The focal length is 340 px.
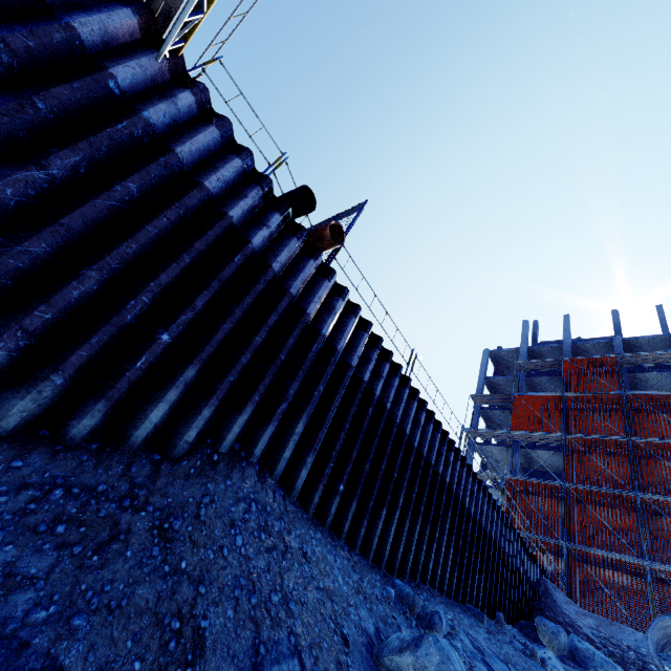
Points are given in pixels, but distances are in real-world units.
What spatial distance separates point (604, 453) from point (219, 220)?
1303 inches

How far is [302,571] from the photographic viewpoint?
13.2ft

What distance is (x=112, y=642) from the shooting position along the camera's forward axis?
2.25 meters

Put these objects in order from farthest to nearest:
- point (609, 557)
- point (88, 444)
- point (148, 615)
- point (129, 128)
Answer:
1. point (609, 557)
2. point (129, 128)
3. point (88, 444)
4. point (148, 615)

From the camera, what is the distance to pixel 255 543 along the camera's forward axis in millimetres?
3754

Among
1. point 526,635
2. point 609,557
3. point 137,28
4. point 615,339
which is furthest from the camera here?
point 615,339

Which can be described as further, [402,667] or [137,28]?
[137,28]

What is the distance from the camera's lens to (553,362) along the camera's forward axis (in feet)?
106

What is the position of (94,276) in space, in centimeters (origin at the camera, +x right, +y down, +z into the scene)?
(-259, -64, 361)

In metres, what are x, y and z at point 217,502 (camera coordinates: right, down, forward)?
(-1.35, 1.91, 3.83)

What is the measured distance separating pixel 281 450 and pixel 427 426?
16.1ft

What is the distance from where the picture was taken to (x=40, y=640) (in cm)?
204

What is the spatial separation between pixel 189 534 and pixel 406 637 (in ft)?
9.17

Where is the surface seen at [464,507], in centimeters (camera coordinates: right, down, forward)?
(380, 506, 984)

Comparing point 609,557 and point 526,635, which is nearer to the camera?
point 526,635

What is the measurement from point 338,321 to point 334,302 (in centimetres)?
40

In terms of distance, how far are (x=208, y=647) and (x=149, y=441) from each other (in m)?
2.11

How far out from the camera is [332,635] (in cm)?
364

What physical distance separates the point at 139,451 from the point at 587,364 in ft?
121

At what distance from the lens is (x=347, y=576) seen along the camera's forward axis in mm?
4977

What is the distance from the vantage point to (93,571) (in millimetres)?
2514

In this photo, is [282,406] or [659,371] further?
[659,371]

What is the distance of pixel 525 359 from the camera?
36.0m
